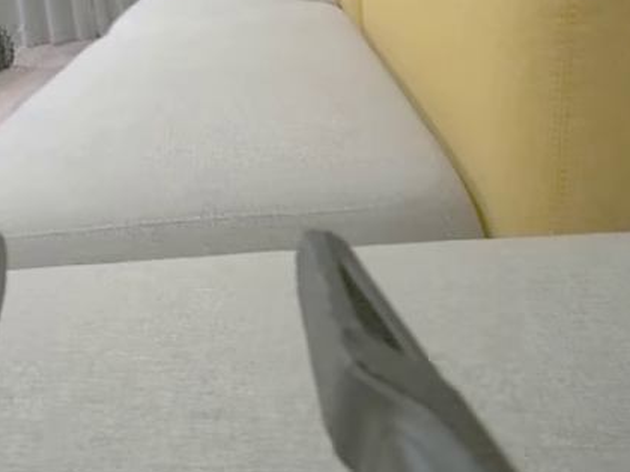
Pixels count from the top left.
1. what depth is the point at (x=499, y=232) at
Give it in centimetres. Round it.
approximately 69 centimetres
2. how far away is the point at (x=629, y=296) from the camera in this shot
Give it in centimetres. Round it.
approximately 41 centimetres
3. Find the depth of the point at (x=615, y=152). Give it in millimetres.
approximately 585 millimetres
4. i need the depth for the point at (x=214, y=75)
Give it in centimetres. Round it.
approximately 96 centimetres
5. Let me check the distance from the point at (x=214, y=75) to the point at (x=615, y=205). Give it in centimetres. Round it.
approximately 53 centimetres
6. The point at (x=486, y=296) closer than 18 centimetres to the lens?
no
